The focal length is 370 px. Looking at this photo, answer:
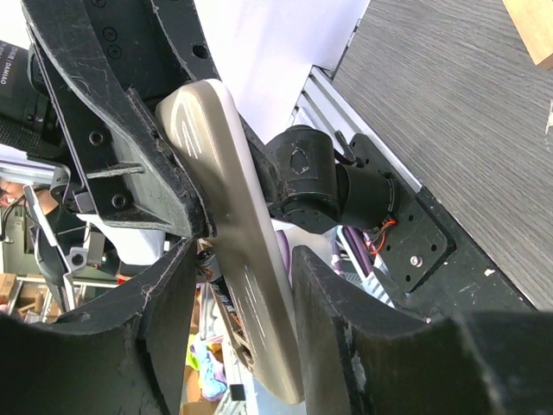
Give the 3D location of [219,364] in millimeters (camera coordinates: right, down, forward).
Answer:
(-389, 1071, 2518)

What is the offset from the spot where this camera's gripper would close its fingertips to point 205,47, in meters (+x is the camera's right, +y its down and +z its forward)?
(-0.019, -0.090, 0.019)

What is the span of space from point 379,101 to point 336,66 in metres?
0.158

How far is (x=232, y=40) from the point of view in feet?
1.845

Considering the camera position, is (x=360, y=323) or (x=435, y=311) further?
(x=435, y=311)

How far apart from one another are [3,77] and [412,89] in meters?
0.363

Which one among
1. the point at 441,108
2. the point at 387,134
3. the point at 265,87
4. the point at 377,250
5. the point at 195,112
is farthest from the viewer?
the point at 265,87

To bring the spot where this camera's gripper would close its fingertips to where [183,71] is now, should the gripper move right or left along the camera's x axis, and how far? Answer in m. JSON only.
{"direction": "left", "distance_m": 0.027}

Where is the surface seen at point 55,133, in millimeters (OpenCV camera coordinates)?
(-148, -50, 240)

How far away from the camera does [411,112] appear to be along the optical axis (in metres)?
0.397

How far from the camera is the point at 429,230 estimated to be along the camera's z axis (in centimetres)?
34.2

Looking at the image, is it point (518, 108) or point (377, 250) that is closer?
point (518, 108)

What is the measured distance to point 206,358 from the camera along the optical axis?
102.25 inches

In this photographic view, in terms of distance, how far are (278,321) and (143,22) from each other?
0.147 metres

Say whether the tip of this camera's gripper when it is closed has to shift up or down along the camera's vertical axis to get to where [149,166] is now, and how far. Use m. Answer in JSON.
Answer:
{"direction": "up", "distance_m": 0.031}

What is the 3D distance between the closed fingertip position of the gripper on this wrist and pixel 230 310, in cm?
2.7

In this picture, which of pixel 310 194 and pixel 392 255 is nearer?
pixel 310 194

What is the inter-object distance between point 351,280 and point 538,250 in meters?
0.208

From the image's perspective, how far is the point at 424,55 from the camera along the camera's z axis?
0.392 m

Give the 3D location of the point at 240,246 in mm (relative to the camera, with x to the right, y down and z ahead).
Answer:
(-13, 14, 132)

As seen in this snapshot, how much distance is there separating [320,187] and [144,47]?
0.189 m

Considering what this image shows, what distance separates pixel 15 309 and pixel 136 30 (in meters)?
4.287

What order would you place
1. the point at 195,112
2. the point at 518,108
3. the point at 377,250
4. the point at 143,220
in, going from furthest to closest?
the point at 377,250, the point at 518,108, the point at 143,220, the point at 195,112

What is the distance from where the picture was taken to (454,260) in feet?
1.059

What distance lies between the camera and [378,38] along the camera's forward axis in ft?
1.542

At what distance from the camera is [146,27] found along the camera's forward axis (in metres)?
0.171

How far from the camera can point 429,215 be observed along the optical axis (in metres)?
0.345
